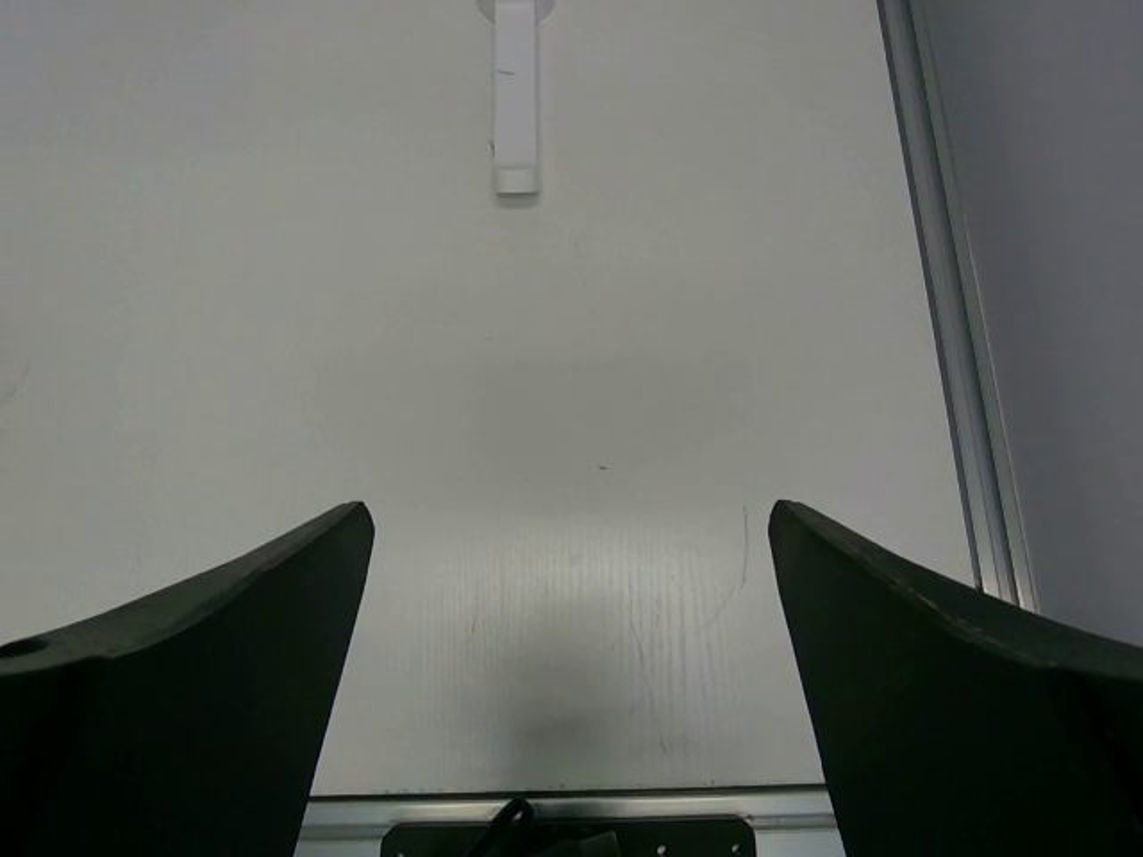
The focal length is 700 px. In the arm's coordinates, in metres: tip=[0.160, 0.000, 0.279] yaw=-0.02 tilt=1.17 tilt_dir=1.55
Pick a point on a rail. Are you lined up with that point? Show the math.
Rail: pixel (956, 357)
Going straight down, the gripper lands at: (564, 598)
Gap right in the picture: about 0.259 m
Gap up in the picture: about 0.156 m
Picture right, in the arm's axes = (cos(yaw), sin(yaw)) = (cos(-0.02), sin(-0.02)) = (1.000, -0.020)
Picture up, in the arm's axes = (-sin(yaw), cos(yaw)) = (0.020, 1.000)
Move = gap right * picture right + gap up * picture up = 0.259 * (1.000, -0.020) + 0.156 * (0.020, 1.000) = (0.262, 0.151) m
Target = tip + move = (0.160, 0.000) + (0.262, 0.151) = (0.422, 0.151) m
Distance to move = sqrt(0.262^2 + 0.151^2) = 0.302 m
Lined up (within 0.02 m)? 0.302 >= 0.02, so no
